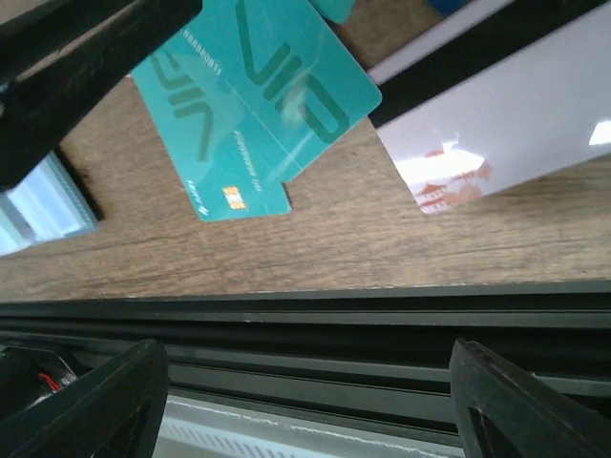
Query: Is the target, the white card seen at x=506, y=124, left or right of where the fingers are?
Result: I'd say right.
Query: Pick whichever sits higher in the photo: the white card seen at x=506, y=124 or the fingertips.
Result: In the photo, the white card seen at x=506, y=124 appears higher than the fingertips.
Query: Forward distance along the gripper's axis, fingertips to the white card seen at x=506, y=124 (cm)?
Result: 4.2 centimeters or so.
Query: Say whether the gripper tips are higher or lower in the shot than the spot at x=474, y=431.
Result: In the shot, the gripper tips appear higher than the spot at x=474, y=431.
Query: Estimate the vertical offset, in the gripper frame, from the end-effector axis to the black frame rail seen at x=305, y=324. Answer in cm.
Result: The gripper should go 6.3 centimeters down.
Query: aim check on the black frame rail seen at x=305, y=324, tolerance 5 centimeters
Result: no
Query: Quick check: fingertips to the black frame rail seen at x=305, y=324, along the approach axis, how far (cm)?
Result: Close to 9.1 centimeters.
